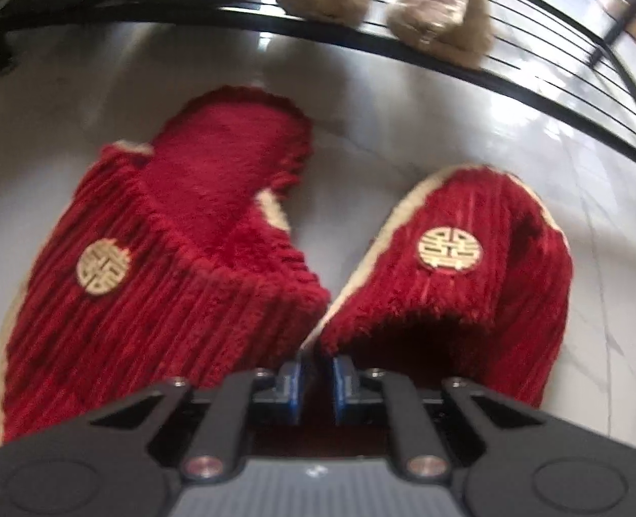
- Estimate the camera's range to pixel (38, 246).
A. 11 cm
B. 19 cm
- B
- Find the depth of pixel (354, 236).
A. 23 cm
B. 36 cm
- A
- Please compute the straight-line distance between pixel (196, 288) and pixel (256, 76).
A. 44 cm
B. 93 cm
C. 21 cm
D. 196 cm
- C
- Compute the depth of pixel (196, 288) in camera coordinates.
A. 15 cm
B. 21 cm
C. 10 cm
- A
